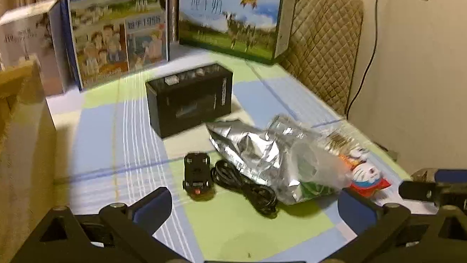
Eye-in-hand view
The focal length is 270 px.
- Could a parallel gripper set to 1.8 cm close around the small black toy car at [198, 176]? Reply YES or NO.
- NO
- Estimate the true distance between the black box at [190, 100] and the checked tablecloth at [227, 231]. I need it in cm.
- roughly 19.5 cm
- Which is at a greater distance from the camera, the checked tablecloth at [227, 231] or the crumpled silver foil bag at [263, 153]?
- the crumpled silver foil bag
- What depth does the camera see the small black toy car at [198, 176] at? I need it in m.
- roughly 0.303 m
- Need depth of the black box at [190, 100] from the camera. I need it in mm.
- roughly 373 mm
